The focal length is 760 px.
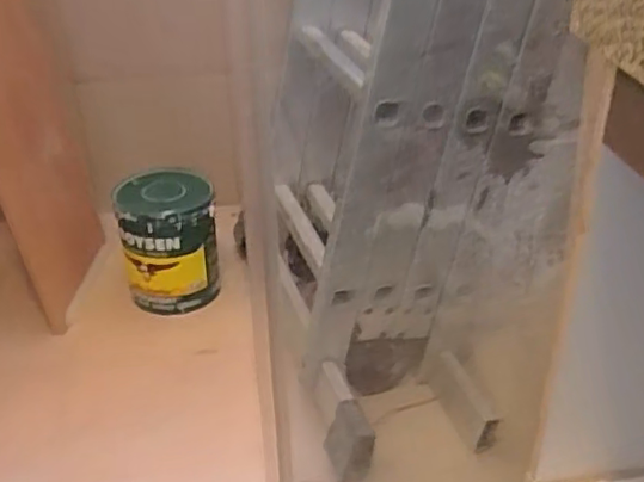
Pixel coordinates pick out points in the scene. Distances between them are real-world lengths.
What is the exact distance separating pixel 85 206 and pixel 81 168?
0.073 meters

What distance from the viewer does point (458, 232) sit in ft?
3.429

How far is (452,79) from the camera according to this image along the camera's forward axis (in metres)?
0.938

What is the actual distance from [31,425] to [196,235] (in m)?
0.419

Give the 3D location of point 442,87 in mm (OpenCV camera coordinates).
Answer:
(150, -190, 943)

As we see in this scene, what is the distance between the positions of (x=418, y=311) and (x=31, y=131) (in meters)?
0.706

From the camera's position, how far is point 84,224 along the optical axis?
4.597 ft

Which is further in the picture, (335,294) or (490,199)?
(335,294)

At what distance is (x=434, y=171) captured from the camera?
3.220ft

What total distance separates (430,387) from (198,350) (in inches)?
16.14

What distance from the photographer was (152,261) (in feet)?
4.288

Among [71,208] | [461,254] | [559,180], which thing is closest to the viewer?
[559,180]

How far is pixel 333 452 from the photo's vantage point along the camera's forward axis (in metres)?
1.004

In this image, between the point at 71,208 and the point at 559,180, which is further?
the point at 71,208

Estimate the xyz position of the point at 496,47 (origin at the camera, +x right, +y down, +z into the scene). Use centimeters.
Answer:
(23.7, -26.4, 103.4)

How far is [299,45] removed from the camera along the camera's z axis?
1.249m

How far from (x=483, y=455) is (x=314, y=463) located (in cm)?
25.3

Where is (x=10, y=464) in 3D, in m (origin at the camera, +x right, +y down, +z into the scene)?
(-0.483, 0.348, 1.182)

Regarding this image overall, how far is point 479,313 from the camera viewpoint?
1.110 m

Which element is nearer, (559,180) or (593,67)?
(593,67)

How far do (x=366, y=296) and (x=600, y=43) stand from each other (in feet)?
1.933

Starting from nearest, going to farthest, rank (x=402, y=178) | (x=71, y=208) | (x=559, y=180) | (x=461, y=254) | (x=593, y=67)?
(x=593, y=67), (x=559, y=180), (x=402, y=178), (x=461, y=254), (x=71, y=208)

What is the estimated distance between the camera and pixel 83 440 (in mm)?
1205
